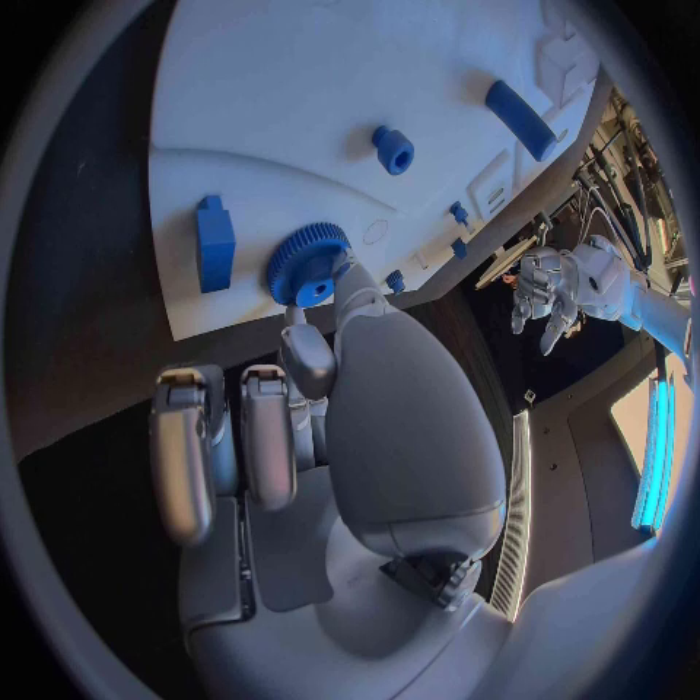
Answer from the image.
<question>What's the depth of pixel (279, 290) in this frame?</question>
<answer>around 0.115 metres</answer>
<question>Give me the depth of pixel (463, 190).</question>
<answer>around 0.142 metres</answer>
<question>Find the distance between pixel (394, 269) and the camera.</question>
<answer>around 0.224 metres</answer>
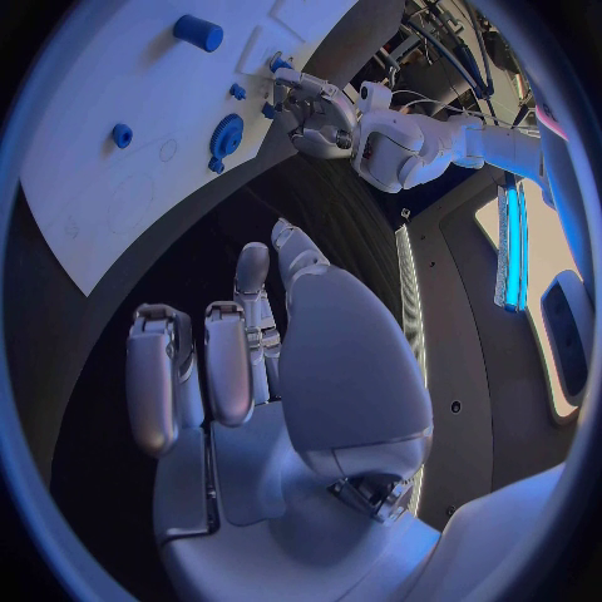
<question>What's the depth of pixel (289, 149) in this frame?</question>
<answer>around 0.545 metres</answer>
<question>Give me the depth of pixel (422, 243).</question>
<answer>around 1.937 metres</answer>
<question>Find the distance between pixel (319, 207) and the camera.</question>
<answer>around 1.150 metres</answer>
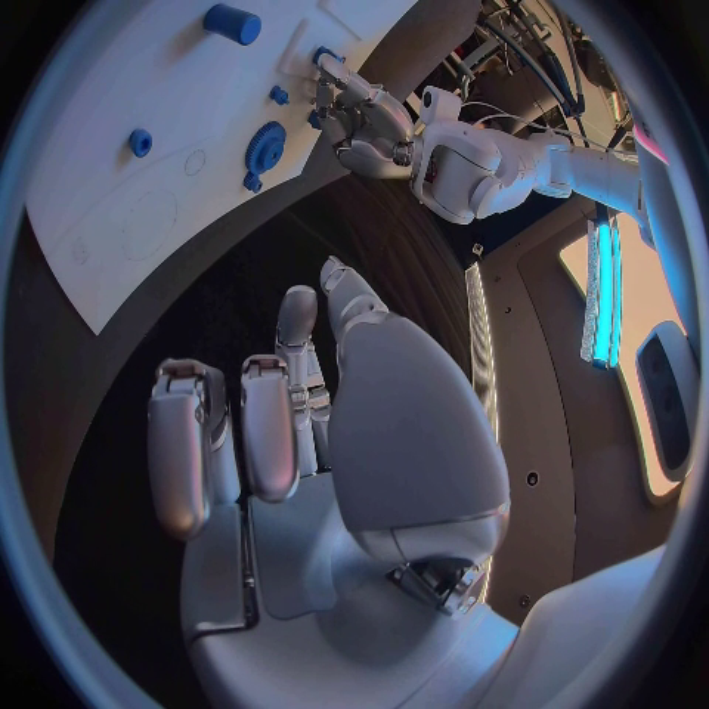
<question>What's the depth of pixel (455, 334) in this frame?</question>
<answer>around 1.613 metres</answer>
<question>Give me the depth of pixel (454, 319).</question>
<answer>around 1.680 metres</answer>
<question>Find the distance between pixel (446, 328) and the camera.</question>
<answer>around 1.509 metres</answer>
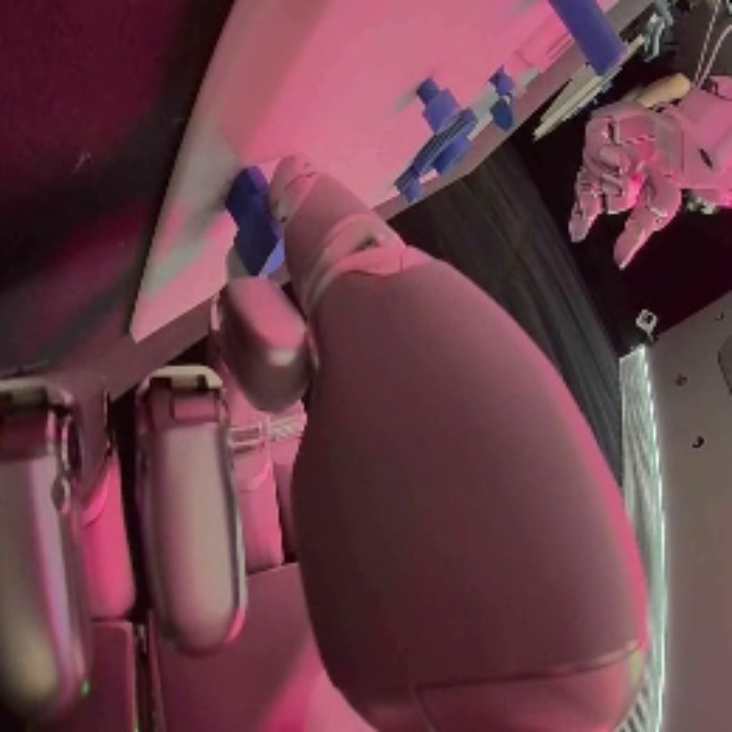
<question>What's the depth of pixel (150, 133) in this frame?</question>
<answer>around 0.075 metres</answer>
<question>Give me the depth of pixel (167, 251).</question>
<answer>around 0.120 metres</answer>
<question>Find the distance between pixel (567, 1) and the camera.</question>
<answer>around 0.110 metres</answer>
